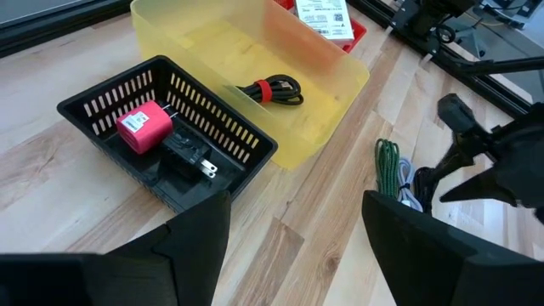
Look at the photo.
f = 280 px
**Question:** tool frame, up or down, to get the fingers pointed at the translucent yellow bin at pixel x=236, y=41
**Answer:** up

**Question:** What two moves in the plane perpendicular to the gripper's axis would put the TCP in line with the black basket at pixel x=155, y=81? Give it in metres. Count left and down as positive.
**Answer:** (0.135, -0.030)

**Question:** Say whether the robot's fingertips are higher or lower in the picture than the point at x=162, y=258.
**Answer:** higher

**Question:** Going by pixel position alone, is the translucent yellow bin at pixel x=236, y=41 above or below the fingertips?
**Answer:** above

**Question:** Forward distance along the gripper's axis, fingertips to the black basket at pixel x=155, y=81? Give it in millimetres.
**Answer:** 201

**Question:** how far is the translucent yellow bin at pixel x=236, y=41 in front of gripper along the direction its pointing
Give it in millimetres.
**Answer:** 357

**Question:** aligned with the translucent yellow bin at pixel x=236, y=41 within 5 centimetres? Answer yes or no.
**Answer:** no

